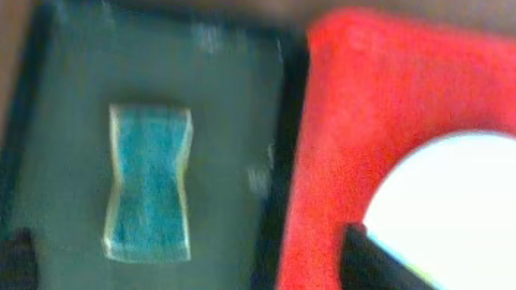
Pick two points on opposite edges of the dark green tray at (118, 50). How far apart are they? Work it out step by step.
Real size: about 19.1 cm
Opposite edges: (0, 154), (286, 197)
Size in the image = sqrt((286 - 0)^2 + (197 - 154)^2) = 289 px
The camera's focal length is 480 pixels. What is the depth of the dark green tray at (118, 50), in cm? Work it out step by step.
Depth = focal length * real size / size in the image = 480 * 19.1 / 289 = 31.7 cm
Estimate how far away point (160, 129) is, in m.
0.318
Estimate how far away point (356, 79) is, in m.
0.361
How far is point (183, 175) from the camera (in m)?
0.336
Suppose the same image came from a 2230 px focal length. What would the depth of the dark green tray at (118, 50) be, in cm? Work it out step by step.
Depth = focal length * real size / size in the image = 2230 * 19.1 / 289 = 147.4 cm
